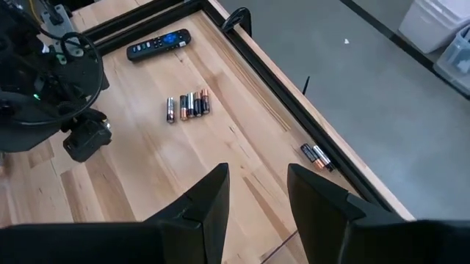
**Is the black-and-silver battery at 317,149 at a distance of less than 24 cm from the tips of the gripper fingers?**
no

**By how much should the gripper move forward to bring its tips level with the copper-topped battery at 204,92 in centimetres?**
36 cm

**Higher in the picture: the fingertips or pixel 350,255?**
the fingertips

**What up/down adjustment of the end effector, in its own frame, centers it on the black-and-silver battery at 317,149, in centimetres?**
11 cm down

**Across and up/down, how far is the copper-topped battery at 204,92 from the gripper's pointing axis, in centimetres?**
8 cm left / 4 cm down

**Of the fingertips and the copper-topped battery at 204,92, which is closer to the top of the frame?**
the copper-topped battery at 204,92

